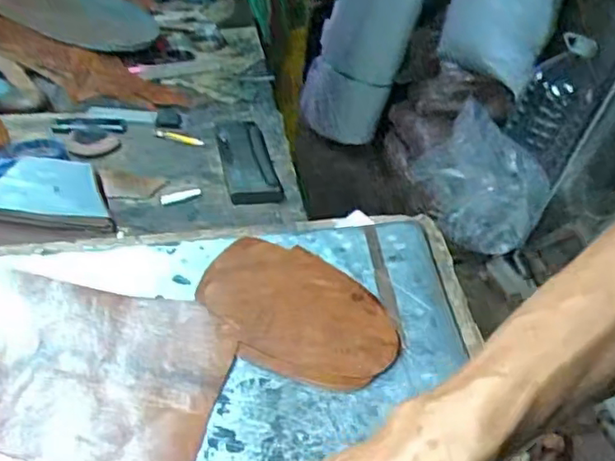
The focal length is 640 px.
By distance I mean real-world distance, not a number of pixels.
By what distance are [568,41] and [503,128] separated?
280mm

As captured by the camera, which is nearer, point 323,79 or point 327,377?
point 327,377

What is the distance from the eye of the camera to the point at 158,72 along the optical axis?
881 mm

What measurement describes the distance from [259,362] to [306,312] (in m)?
0.054

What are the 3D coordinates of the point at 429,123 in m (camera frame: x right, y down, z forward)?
(0.385, -0.338, 2.017)

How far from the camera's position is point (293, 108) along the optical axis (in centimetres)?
212.7

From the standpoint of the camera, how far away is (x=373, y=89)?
2205 mm

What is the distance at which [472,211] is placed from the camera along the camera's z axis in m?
1.730

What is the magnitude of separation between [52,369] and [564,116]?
1550 mm

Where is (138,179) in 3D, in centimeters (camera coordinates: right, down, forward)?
(-17.9, -5.4, 67.4)

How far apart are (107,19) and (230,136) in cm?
33.2

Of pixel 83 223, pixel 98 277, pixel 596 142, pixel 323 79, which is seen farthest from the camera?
pixel 323 79

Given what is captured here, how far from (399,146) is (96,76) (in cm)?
143.7

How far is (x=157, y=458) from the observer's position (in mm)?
415

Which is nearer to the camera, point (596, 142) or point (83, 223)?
point (83, 223)

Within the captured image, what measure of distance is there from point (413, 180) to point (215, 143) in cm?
114.6

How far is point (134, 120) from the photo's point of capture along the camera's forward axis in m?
0.762

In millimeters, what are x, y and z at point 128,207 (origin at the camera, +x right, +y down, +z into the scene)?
(-182, -24, 648)

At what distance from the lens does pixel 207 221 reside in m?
0.635

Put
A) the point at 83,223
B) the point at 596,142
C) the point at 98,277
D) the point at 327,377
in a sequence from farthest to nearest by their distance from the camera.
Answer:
the point at 596,142 → the point at 83,223 → the point at 98,277 → the point at 327,377

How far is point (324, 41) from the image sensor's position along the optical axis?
221.5cm

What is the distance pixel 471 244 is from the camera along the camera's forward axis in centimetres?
176.7

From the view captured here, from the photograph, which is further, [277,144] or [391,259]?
[277,144]
